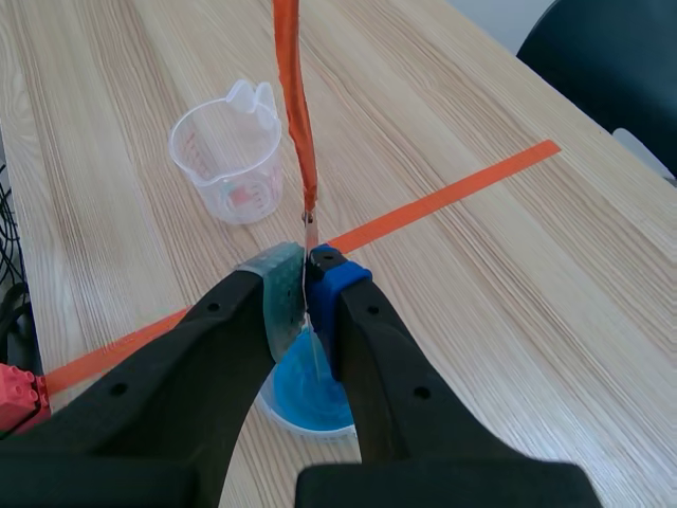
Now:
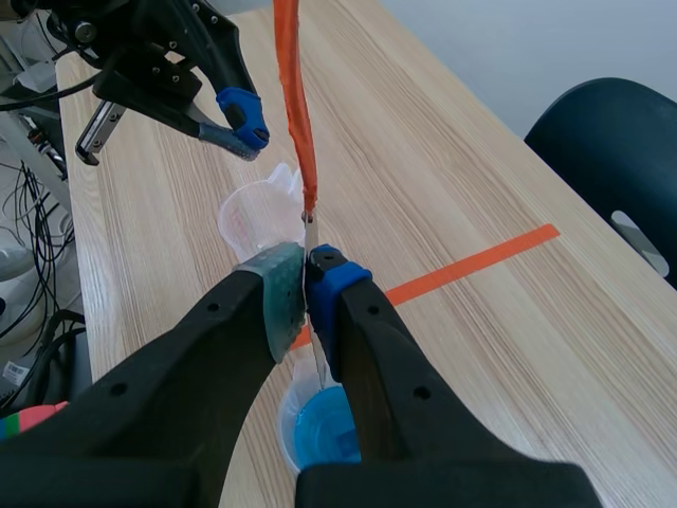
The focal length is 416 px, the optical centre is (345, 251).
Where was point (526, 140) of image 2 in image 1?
[519, 55]
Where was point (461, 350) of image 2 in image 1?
[460, 279]
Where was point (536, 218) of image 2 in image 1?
[535, 135]
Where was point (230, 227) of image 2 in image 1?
[185, 153]
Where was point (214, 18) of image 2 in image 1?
out of view
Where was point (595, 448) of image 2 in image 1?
[615, 373]
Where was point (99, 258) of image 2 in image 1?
[42, 208]
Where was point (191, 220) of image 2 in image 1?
[147, 160]
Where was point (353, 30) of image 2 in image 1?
out of view
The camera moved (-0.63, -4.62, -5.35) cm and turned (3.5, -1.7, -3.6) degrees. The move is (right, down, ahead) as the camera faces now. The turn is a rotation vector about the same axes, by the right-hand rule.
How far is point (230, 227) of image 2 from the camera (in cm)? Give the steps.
In image 1: (185, 153)
Lens distortion: small
With the camera's turn undone = (185, 153) rotated by (-3.5, 1.7, 3.6) degrees = (206, 171)
Shift in y = 171 - 227 = -56 px
Pixels from centre = 171 - 251 = -80 px
Depth = (focal length * move down - pixels from centre * move ahead) / shift = (416 * (-4.62) - (-80) * (-5.35)) / (-56) = (-1921.92 - 428) / (-56) = -2349.92 / (-56) = 42.0 cm
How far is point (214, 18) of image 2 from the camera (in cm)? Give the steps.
In image 1: out of view, so can't triangulate
Depth by eye: about 22.2 cm
